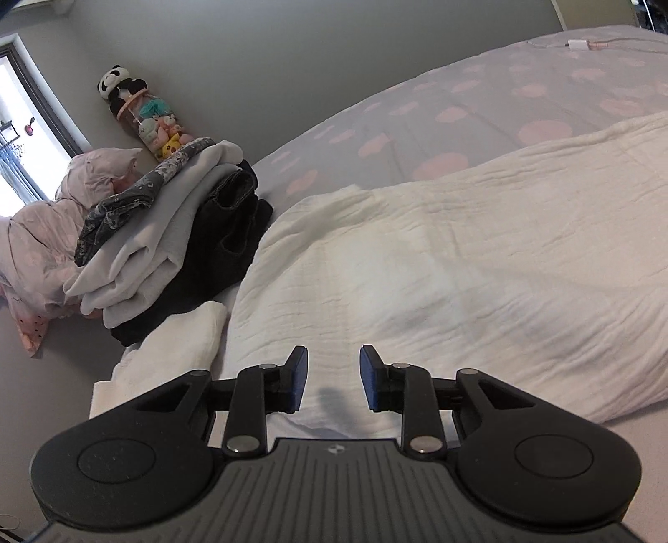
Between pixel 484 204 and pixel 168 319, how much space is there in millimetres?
390

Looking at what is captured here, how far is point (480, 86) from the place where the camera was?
0.484 m

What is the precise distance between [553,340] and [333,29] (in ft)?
5.795

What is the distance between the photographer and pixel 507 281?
195mm

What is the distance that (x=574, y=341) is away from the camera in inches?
5.56

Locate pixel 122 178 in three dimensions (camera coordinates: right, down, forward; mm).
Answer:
(-1022, -485, 1183)

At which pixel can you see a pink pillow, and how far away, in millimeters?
[96, 176], 1064 millimeters

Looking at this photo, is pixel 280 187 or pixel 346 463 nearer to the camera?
pixel 346 463

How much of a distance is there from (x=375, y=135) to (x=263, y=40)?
138.2cm

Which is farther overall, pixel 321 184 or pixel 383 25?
pixel 383 25

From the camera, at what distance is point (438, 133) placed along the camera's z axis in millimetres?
415

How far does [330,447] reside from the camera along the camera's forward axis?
0.196 ft

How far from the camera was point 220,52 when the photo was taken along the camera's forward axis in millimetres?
1343

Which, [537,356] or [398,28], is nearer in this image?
[537,356]

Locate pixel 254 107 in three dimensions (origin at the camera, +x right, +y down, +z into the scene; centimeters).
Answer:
(-47.6, -100.3, 158.6)

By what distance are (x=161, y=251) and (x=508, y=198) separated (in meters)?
0.372

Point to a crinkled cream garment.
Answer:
(439, 267)

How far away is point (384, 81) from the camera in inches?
56.32

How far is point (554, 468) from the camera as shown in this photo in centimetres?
4.3
